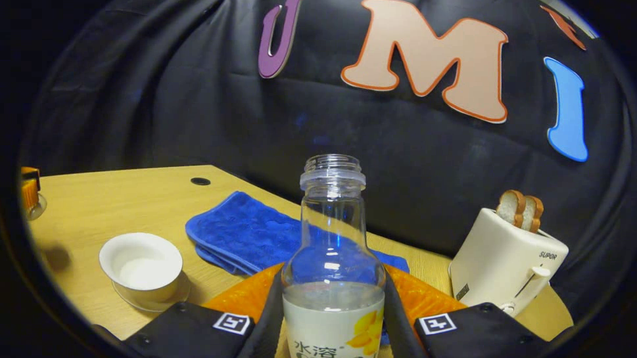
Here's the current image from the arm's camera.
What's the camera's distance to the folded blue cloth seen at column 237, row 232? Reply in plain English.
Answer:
307 millimeters.
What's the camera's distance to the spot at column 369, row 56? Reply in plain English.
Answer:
365 millimeters.
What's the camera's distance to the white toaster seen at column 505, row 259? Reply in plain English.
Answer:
162 millimeters.
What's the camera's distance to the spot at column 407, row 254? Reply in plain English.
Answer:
403 millimeters.
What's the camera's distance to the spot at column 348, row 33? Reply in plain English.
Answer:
377 millimeters.
